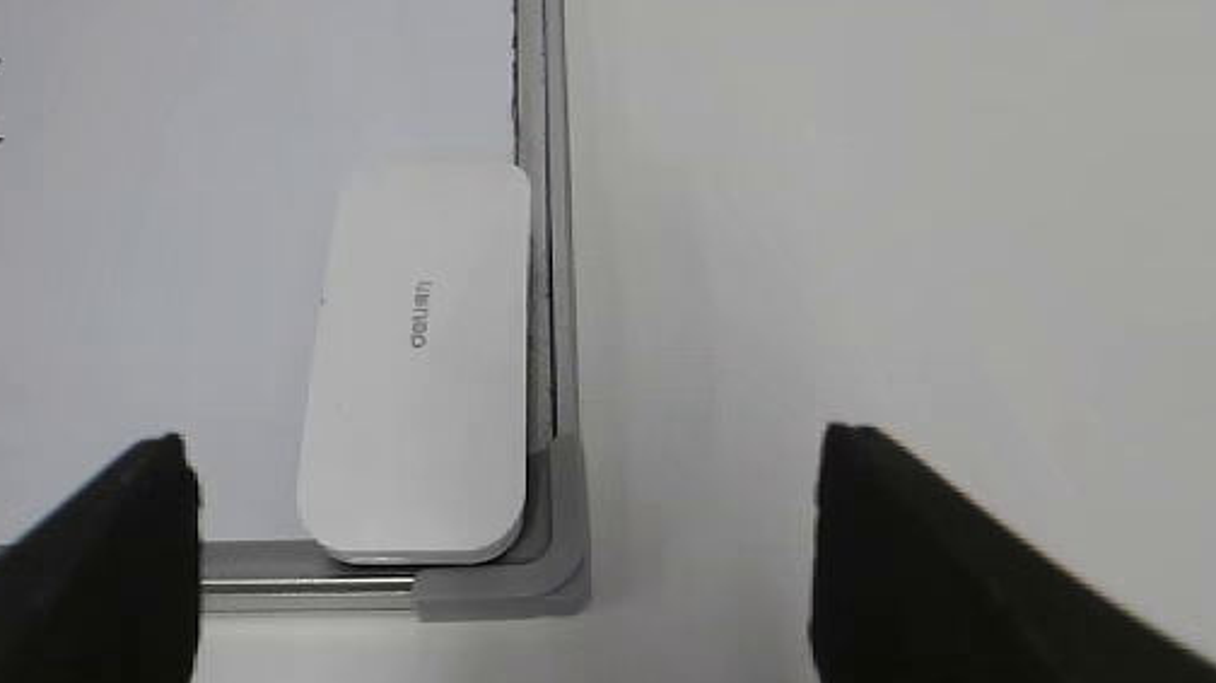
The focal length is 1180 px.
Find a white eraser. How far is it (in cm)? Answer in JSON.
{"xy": [413, 474], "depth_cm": 33.3}
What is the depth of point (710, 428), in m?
0.366
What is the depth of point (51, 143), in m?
0.443
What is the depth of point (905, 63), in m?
0.449
